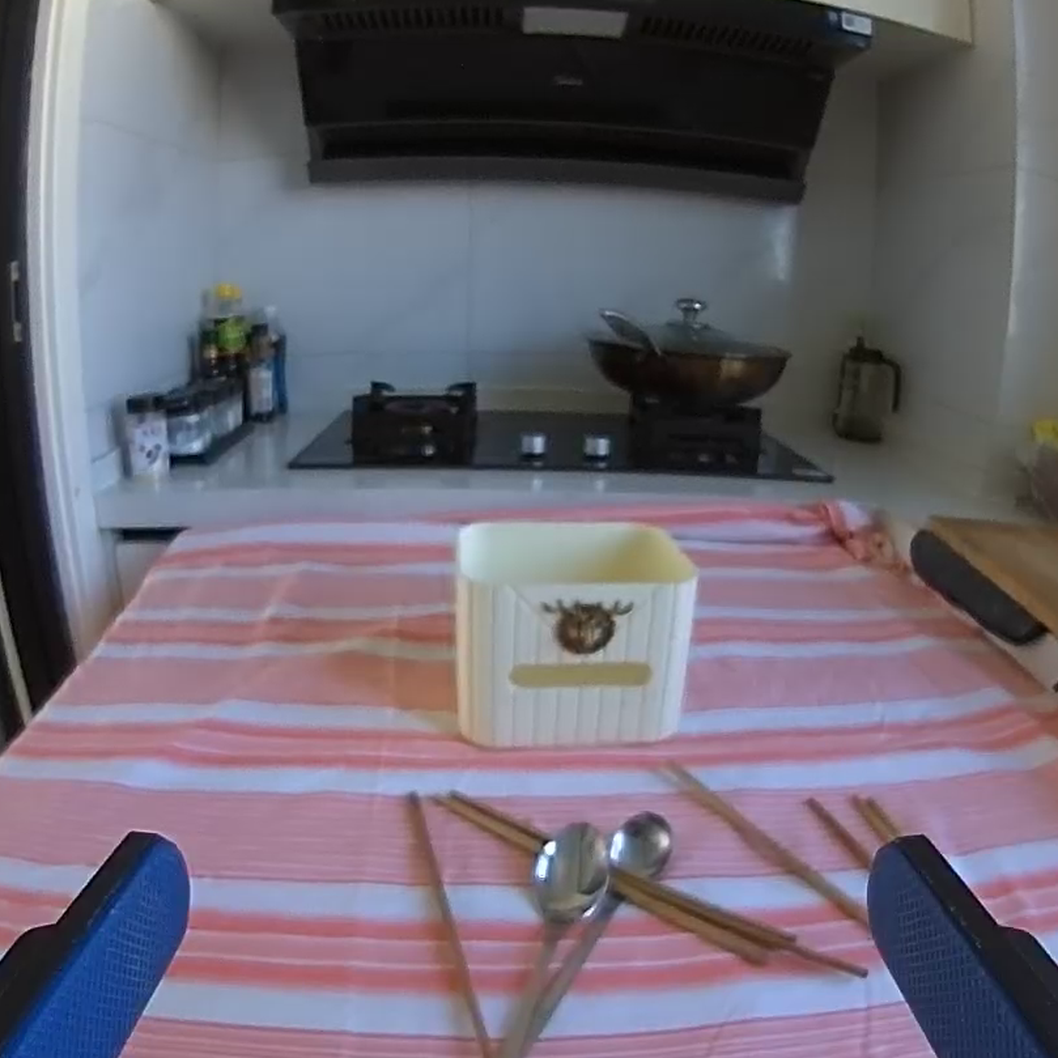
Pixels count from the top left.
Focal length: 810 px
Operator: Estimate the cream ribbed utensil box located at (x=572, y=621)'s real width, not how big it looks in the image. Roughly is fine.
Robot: Maybe 16 cm.
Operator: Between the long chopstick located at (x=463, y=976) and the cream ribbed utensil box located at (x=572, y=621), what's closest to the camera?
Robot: the long chopstick
